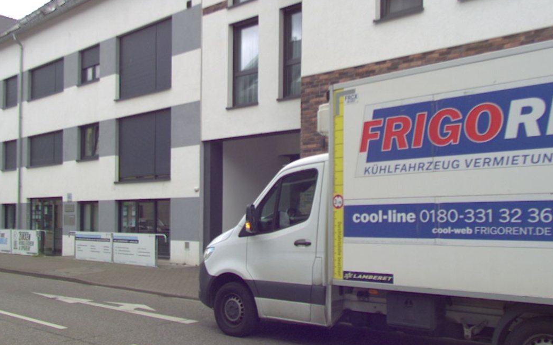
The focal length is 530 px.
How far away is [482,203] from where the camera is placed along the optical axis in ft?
15.8

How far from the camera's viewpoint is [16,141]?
2278 cm

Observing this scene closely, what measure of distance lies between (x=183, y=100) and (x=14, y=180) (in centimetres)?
1130

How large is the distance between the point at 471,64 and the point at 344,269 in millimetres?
2282

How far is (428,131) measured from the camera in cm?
515

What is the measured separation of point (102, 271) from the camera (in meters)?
14.2

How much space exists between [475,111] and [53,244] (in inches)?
856

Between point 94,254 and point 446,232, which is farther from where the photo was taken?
point 94,254

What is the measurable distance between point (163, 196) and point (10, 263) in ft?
18.6

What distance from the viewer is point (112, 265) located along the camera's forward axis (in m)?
15.7

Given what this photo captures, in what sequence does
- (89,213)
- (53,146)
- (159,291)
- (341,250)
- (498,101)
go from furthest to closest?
(53,146) → (89,213) → (159,291) → (341,250) → (498,101)

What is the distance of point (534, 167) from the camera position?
15.0 feet

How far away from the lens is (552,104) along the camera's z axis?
14.9 ft

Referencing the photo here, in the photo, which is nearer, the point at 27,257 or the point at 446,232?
the point at 446,232

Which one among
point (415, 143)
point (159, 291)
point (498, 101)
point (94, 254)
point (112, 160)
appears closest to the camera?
point (498, 101)

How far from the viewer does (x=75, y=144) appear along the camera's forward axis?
1955 centimetres

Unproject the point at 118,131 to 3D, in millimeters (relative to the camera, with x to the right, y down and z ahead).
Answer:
(-5439, -1364, 18092)

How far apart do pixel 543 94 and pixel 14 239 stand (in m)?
19.6

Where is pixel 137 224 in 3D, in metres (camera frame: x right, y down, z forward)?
(-4.60, 1.67, 17.22)

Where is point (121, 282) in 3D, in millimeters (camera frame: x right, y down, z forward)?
(-3662, 2533, 12199)

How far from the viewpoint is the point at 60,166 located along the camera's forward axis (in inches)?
794

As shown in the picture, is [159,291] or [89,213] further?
[89,213]

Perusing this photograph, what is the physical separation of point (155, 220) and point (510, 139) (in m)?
13.4
